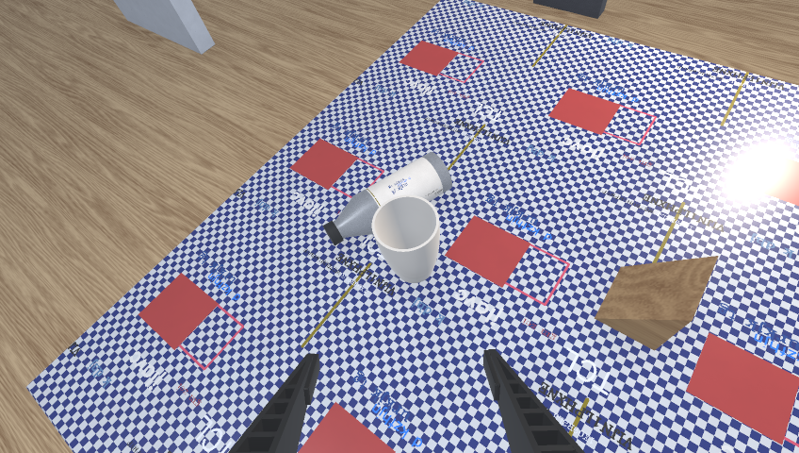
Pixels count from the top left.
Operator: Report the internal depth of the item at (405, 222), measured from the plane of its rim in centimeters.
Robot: 10 centimetres
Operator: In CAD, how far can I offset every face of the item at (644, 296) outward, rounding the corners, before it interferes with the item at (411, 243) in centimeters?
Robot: 18 centimetres
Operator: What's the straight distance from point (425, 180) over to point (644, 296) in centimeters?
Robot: 27 centimetres
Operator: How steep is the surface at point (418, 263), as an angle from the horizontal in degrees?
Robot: 86°
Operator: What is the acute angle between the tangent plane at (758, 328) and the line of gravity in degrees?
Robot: 90°
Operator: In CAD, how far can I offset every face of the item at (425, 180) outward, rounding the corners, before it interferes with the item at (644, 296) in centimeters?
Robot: 22 centimetres
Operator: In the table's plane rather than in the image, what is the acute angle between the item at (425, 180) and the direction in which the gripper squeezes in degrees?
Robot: 31°
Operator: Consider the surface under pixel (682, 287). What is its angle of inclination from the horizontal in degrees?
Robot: 54°
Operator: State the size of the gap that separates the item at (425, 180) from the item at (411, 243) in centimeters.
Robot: 3 centimetres
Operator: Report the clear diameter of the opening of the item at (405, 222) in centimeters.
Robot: 7 centimetres
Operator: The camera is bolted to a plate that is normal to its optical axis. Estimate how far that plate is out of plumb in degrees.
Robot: 56°
